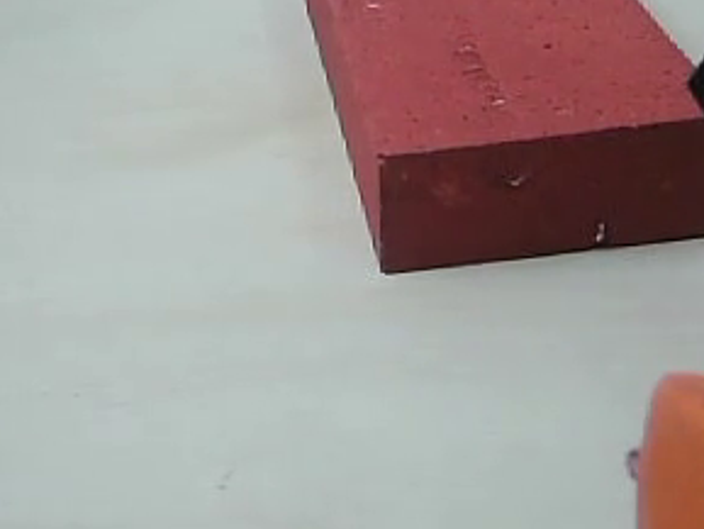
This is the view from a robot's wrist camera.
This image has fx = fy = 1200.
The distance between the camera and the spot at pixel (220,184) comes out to 47.7 centimeters.
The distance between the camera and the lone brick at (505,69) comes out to 44.0 centimeters.
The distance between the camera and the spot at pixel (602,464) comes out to 35.9 centimeters.
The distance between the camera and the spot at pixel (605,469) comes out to 35.7 centimeters.
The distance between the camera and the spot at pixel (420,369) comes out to 39.1 centimeters.
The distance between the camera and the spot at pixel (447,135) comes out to 40.6 centimeters.
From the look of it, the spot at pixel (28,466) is 36.1 centimeters from the camera.
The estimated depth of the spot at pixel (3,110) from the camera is 52.6 centimeters.
